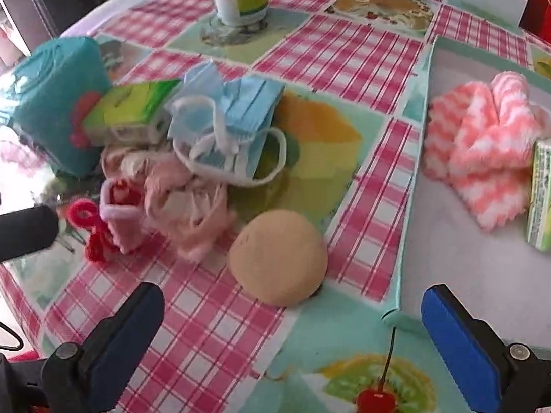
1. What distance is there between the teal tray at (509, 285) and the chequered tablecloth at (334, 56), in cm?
~22.4 cm
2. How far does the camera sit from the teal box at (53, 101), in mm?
~145 mm
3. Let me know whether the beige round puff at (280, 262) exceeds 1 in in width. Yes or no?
Yes
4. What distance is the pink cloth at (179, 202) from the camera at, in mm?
~162 mm
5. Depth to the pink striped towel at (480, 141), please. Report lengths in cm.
~14.9 cm
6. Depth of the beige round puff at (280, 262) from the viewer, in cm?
~14.7 cm
